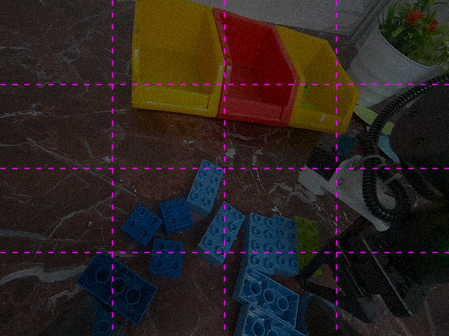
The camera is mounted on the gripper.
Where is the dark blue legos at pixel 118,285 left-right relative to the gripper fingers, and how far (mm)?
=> About 72 millimeters left, I think.
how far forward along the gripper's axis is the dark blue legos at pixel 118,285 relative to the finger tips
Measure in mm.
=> 84 millimeters forward.
